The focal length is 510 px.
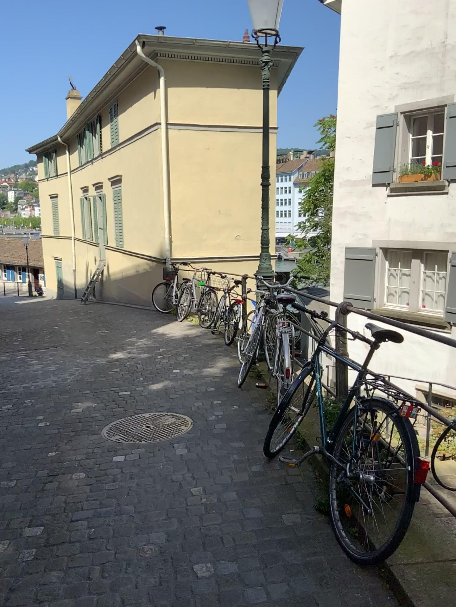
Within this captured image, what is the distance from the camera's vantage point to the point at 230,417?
4156 mm

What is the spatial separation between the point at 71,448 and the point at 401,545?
2356 mm

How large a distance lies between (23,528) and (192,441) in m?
1.32

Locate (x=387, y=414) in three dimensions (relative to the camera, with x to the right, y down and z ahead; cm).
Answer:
(71, 51, 227)

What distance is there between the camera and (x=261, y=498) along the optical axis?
9.10 ft

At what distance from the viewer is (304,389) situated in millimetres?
3438

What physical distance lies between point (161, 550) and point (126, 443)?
1385 mm

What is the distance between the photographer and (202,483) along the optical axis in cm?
297

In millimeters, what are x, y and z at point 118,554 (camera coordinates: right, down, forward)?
(-506, 1165, 2332)

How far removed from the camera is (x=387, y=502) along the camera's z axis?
99.9 inches

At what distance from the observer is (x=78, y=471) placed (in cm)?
323

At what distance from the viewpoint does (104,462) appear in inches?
132

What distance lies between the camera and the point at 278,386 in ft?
14.3

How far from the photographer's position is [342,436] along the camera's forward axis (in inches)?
101

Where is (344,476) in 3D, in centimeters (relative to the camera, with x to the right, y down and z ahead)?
(56, 86, 248)

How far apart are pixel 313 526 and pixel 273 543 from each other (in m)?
0.24
